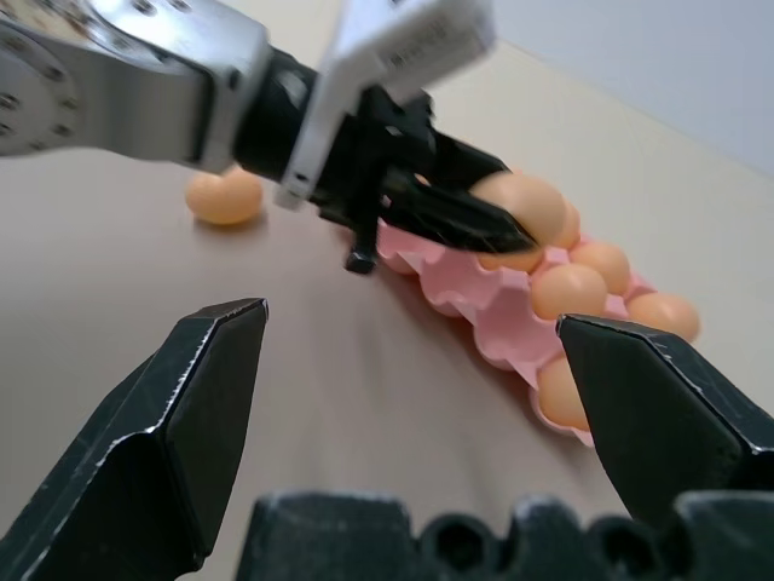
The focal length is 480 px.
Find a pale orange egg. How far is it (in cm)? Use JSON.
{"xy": [560, 404], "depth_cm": 23.9}
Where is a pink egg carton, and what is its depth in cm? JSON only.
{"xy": [517, 341], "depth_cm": 25.5}
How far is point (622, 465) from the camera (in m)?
0.081
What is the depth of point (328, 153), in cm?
18.9
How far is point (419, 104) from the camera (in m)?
0.201
